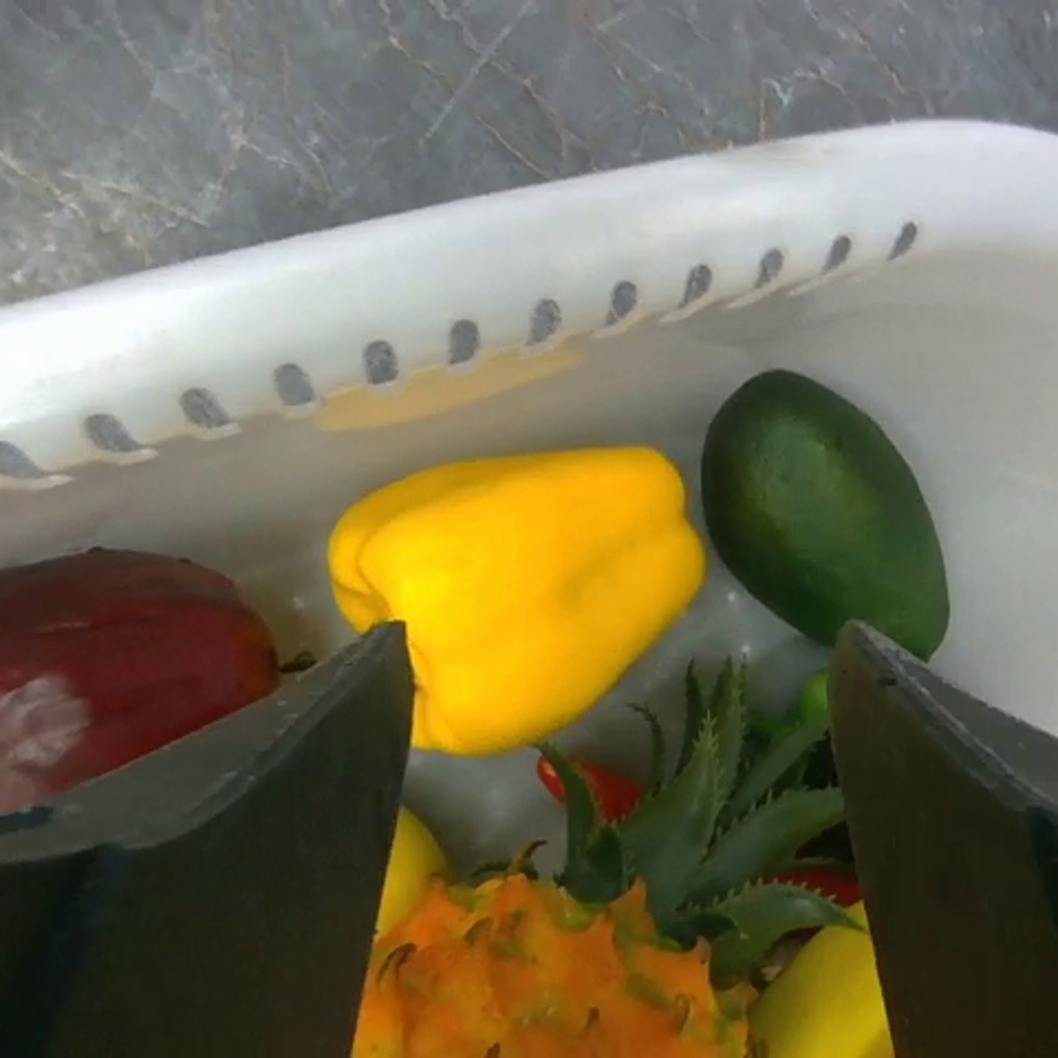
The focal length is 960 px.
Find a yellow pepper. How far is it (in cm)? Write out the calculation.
Pixel: (527, 556)
Opposite edges: (481, 459), (569, 722)
Size in pixels = √((569 − 481)² + (722 − 459)²) = 277 px
True size ≈ 6.7 cm
Depth = focal length × true size ÷ size in pixels = 960 × 6.7 ÷ 277 = 23.2 cm
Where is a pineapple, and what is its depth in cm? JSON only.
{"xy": [585, 964], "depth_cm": 17.5}
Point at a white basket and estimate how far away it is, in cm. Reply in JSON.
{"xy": [948, 263], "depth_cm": 15.8}
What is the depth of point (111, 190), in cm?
24.5
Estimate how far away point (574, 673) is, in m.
0.226
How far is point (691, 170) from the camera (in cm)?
13.4
